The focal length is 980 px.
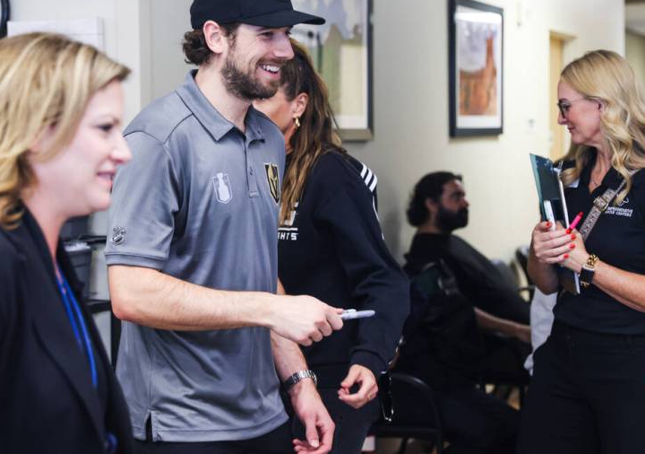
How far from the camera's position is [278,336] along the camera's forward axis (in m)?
2.06

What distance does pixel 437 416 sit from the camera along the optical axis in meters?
3.67

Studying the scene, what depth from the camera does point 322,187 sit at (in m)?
2.40

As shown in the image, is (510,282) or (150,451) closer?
(150,451)

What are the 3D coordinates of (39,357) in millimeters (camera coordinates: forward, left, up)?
(1126, 324, -149)

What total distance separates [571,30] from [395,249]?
3543 mm

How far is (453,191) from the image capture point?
4.81m

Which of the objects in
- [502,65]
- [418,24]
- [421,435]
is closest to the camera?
[421,435]

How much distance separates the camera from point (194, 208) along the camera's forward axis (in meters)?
1.77

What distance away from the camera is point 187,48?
1.96m

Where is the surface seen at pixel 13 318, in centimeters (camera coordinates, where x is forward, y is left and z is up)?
(109, 34, -10)

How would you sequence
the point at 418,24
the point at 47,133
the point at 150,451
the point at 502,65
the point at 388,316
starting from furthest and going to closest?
the point at 502,65 > the point at 418,24 > the point at 388,316 > the point at 150,451 > the point at 47,133

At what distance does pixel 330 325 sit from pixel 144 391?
0.37m

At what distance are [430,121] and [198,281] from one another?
3.59m

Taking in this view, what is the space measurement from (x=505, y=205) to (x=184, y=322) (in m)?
4.92

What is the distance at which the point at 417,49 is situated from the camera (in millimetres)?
5039

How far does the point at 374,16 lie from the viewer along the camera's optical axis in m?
4.49

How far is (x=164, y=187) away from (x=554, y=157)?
6603 mm

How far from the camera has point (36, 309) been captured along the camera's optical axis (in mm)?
1130

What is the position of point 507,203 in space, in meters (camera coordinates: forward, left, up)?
(6.44, -1.20, 0.16)

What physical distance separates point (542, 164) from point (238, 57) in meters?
1.06

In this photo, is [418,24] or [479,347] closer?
[479,347]
